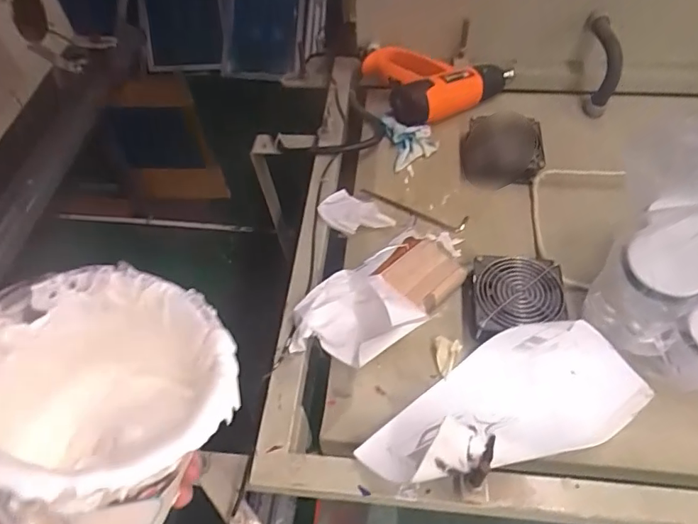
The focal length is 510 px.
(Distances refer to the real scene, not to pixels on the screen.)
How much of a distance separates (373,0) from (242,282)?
4.146 feet

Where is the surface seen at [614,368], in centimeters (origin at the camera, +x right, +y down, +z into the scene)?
(33.6, 13.5, 64.4)

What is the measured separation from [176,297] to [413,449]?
0.416 meters

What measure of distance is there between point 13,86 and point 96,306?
1.132 m

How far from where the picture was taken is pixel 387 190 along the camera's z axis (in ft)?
2.890

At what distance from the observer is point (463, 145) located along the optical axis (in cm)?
91.3

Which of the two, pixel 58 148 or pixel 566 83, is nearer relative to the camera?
pixel 566 83

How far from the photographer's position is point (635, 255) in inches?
22.93

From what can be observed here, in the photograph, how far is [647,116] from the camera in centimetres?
88.3

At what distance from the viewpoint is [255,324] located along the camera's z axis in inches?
75.72

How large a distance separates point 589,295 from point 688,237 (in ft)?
0.574

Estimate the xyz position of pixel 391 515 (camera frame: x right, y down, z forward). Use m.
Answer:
(0.059, 0.351, 0.704)

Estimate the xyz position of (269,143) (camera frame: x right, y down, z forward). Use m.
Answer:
(-0.154, -0.229, 0.985)

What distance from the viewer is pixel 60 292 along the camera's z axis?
25.8 cm

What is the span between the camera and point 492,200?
2.614ft

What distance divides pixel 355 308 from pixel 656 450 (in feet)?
1.340

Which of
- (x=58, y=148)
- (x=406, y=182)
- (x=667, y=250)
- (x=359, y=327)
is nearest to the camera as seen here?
(x=667, y=250)

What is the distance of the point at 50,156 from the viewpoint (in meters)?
1.360

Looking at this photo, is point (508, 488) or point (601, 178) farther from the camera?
point (601, 178)

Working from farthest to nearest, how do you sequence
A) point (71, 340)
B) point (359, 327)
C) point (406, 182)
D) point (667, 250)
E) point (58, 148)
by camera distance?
point (58, 148) → point (406, 182) → point (359, 327) → point (667, 250) → point (71, 340)

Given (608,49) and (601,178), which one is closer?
(601,178)

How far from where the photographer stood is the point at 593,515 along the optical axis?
0.560 m

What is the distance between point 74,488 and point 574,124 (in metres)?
0.962
